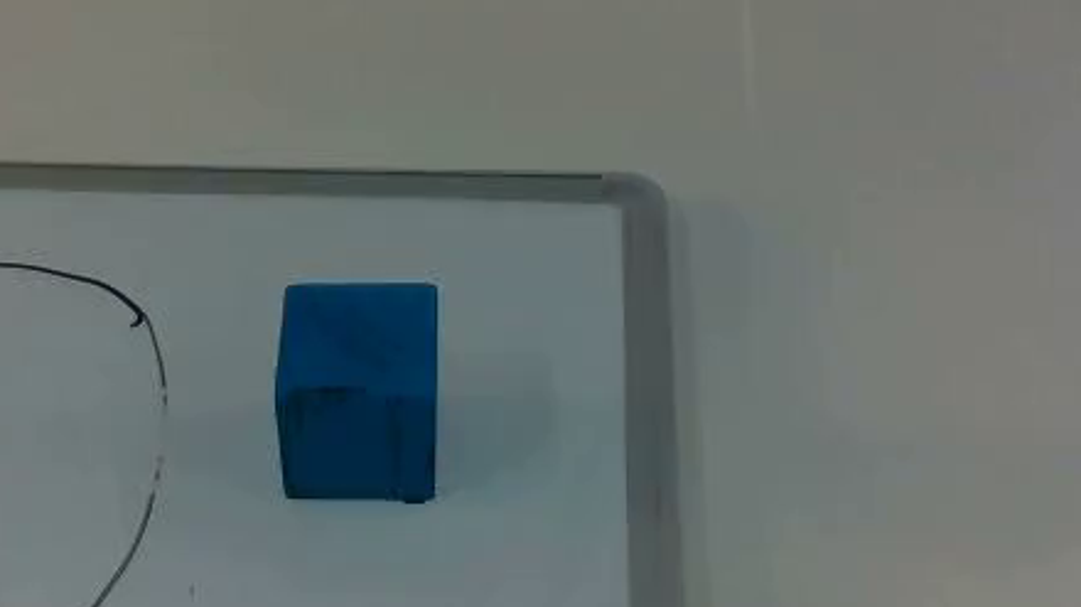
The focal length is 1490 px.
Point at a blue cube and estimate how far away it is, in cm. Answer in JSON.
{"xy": [357, 394], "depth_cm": 44.7}
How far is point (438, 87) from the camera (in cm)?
63.9
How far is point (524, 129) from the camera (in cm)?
61.8
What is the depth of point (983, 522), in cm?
47.4
